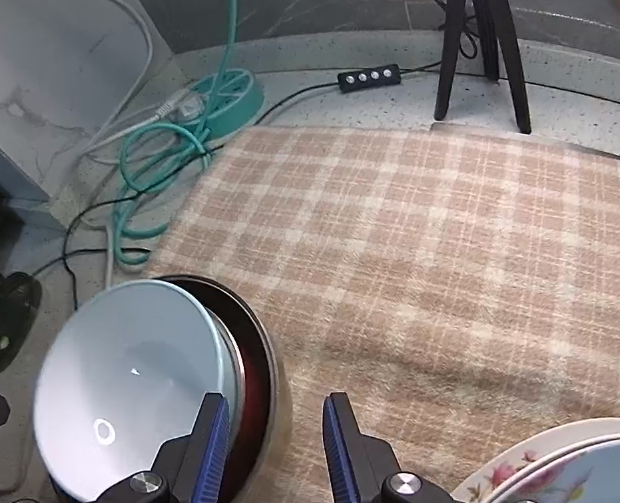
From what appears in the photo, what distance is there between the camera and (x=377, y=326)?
234mm

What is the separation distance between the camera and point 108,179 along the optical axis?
48.6 centimetres

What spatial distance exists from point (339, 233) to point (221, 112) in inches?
9.39

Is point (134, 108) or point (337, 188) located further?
point (134, 108)

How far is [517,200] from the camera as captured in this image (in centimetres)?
26.2

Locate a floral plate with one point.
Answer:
(539, 451)

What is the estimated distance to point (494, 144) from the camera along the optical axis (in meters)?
0.30

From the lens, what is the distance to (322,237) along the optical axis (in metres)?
0.29

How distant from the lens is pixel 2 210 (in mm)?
492

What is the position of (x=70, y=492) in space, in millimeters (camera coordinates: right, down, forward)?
(-105, 104, 135)

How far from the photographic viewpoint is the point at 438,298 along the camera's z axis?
0.774 feet

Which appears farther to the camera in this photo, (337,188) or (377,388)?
(337,188)

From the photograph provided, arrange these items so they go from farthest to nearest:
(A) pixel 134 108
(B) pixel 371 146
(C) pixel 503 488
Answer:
(A) pixel 134 108 → (B) pixel 371 146 → (C) pixel 503 488

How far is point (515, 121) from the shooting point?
34.8 centimetres

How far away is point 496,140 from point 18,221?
62.6cm

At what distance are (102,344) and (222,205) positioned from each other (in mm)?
175

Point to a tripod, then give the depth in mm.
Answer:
(479, 10), 303 mm

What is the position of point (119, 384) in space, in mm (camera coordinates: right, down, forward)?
(-96, 66, 184)

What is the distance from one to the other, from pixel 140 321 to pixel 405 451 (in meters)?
0.15
